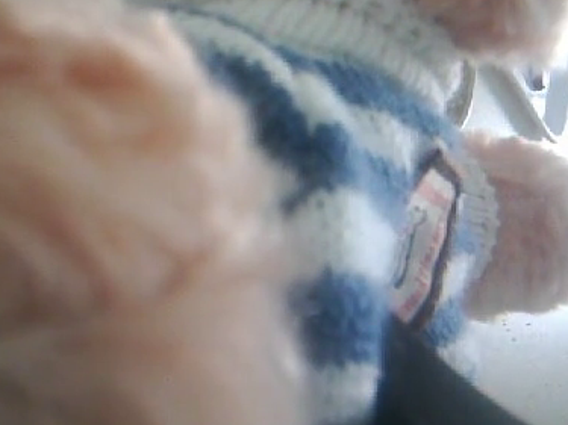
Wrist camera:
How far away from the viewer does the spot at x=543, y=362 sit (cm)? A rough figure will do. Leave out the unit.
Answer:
53
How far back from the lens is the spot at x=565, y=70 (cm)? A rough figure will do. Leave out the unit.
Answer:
69
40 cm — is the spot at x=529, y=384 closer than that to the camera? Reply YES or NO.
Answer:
NO
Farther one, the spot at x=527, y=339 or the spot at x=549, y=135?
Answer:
spot at x=549, y=135
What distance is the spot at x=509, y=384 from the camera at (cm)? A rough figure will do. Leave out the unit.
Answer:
49
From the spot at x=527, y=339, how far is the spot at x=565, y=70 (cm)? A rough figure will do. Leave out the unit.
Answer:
29
